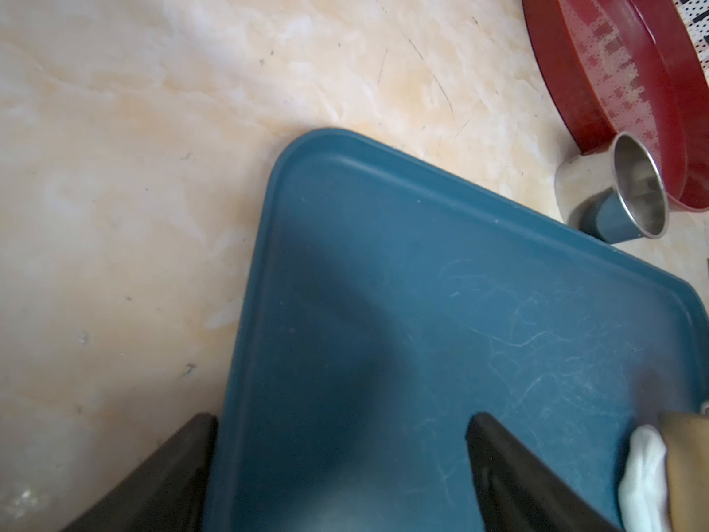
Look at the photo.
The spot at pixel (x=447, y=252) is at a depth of 15.3 cm.
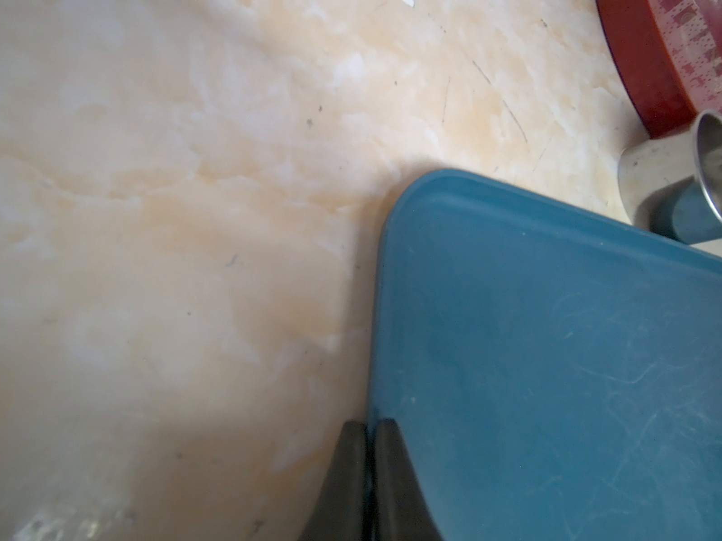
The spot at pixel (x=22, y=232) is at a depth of 7.7 cm.
